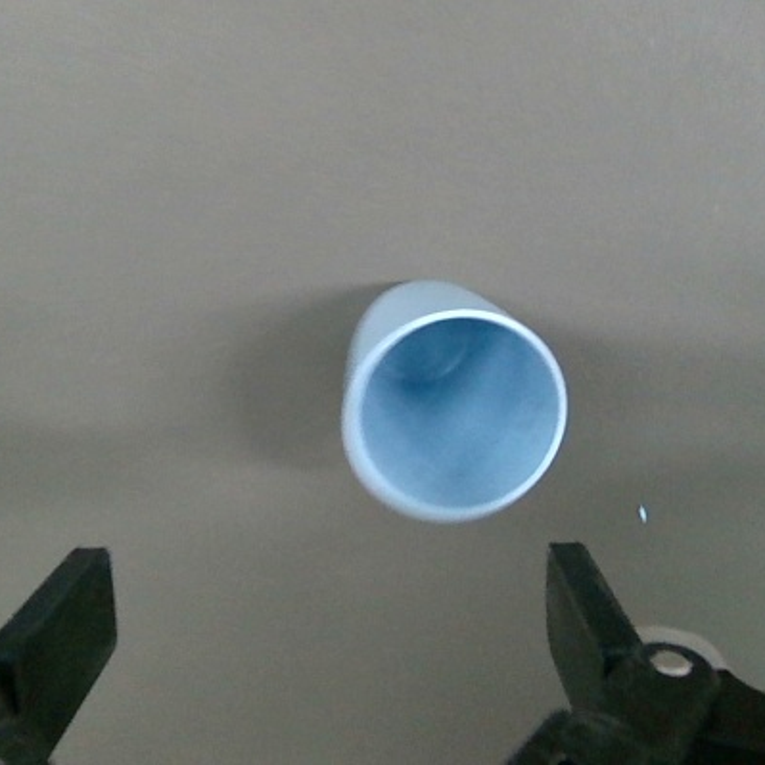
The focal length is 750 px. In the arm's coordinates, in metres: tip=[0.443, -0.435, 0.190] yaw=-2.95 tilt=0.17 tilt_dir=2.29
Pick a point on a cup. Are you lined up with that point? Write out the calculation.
Cup: at (451, 411)
Going straight down, the gripper lands at: (323, 350)
Offset right in the picture ≈ 0.057 m
Offset up in the picture ≈ -0.023 m
Picture right, in the arm's axes = (cos(yaw), sin(yaw)) = (cos(-2.95), sin(-2.95)) = (-0.982, -0.190)
Picture up, in the arm's axes = (-sin(yaw), cos(yaw)) = (0.190, -0.982)
Move = offset right · picture right + offset up · picture up = 0.057 · (-0.982, -0.190) + (-0.023) · (0.190, -0.982) = (-0.060, 0.012) m
Target = tip + move = (0.443, -0.435) + (-0.060, 0.012) = (0.383, -0.423) m
Distance to move = √((-0.060)² + 0.012²) = 0.061 m
Lined up (within 0.02 m)? 0.061 ≥ 0.02, so no
